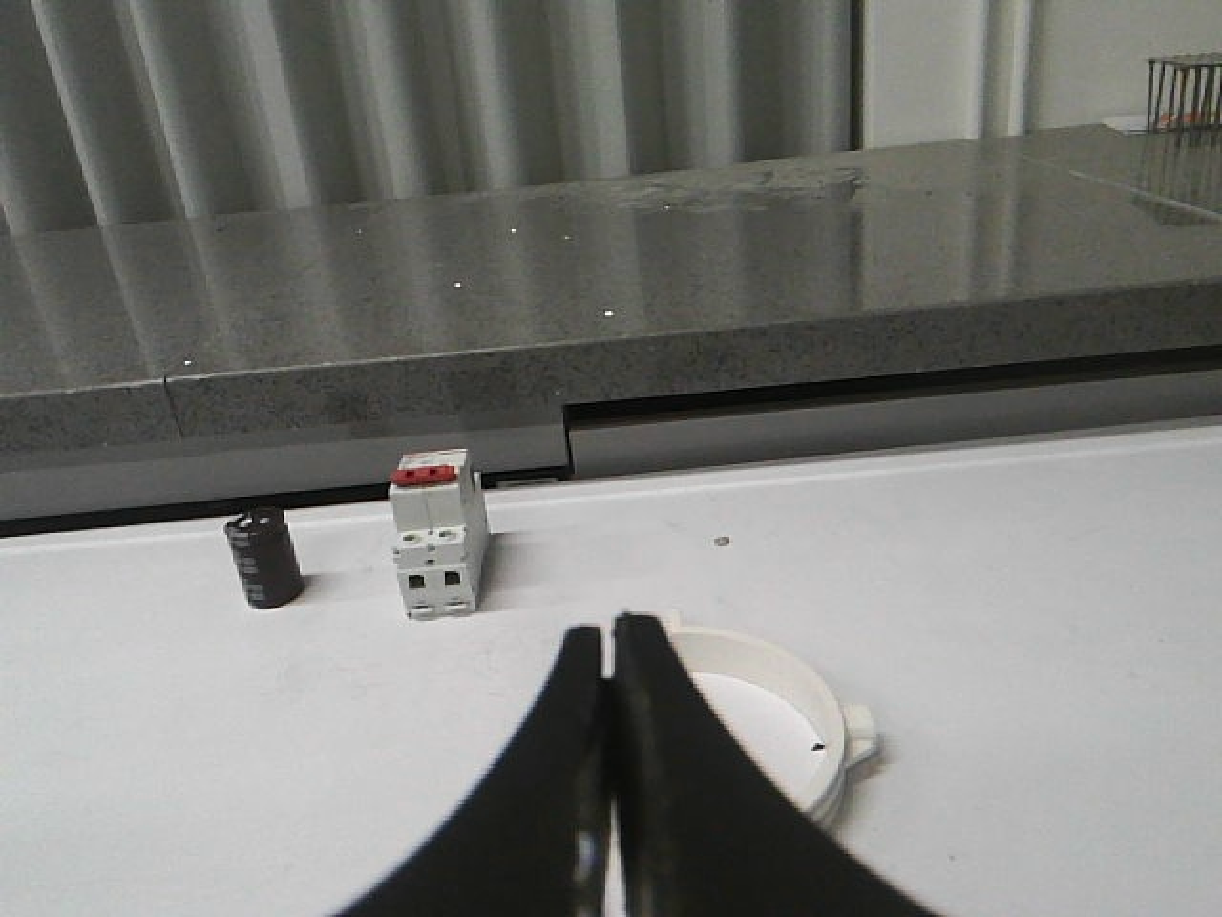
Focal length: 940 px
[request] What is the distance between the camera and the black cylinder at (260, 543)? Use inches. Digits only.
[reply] 19.1
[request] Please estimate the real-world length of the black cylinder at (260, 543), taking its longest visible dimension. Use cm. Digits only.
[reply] 5.3
